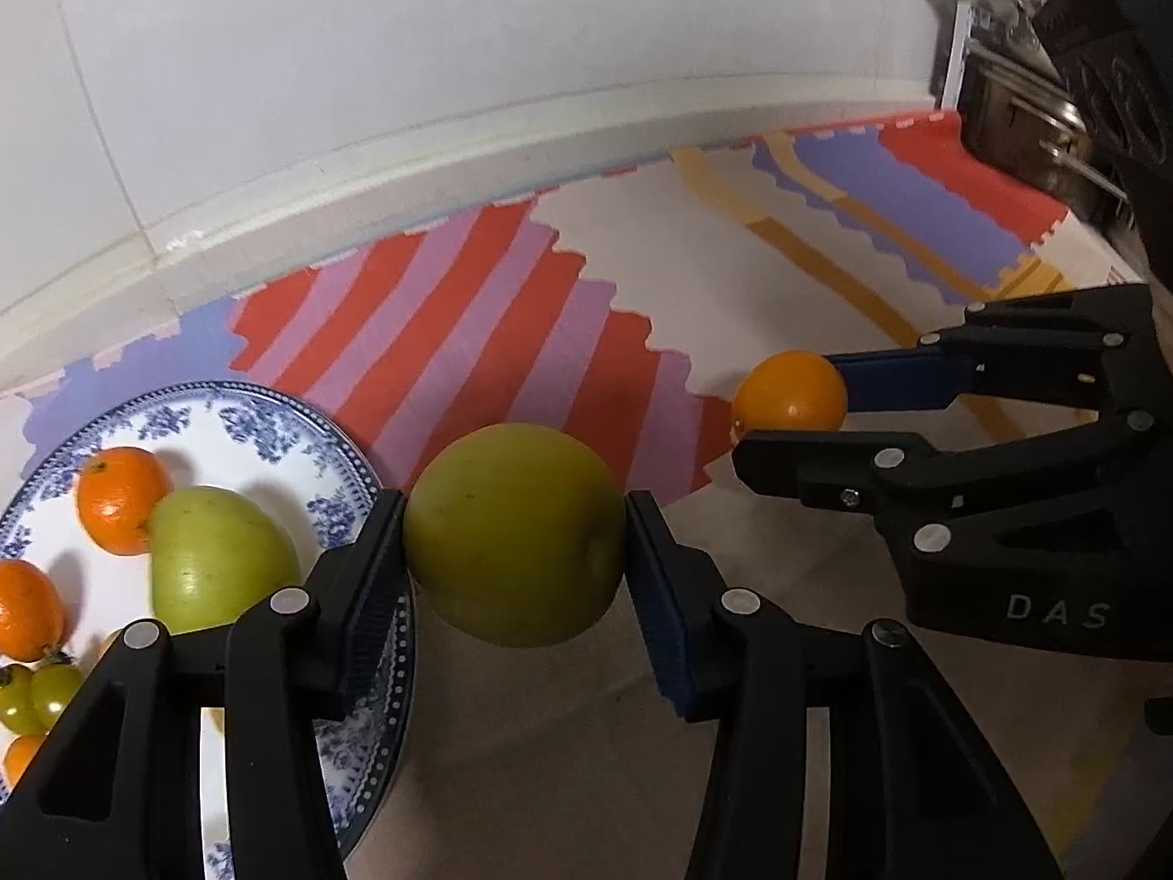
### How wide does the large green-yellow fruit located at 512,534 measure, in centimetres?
~4.5 cm

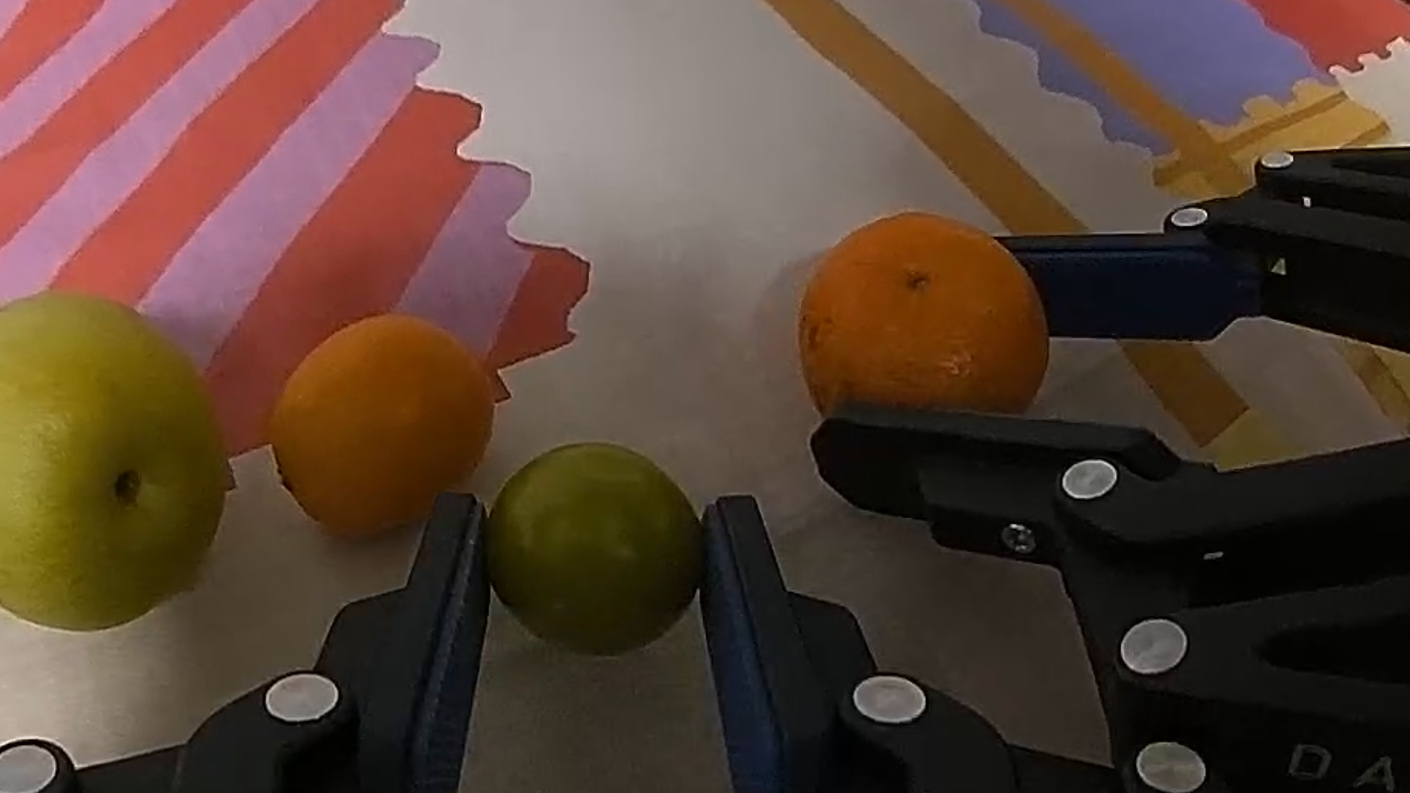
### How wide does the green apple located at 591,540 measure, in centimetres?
~2.6 cm

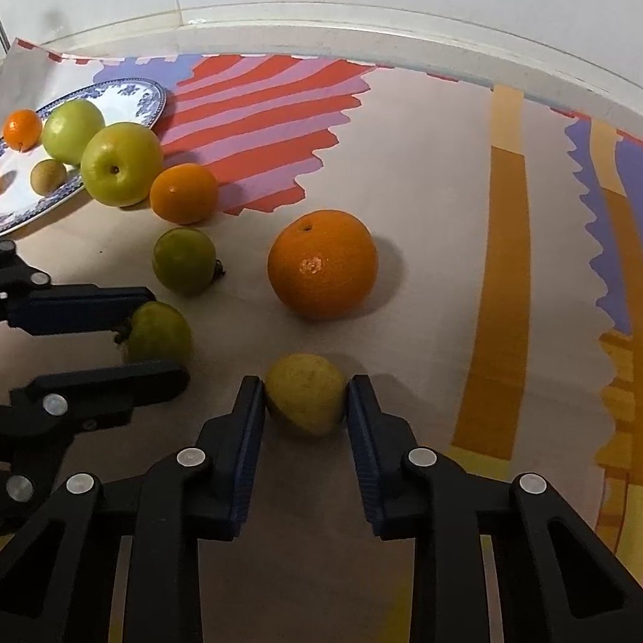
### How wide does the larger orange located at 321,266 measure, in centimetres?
~4.1 cm

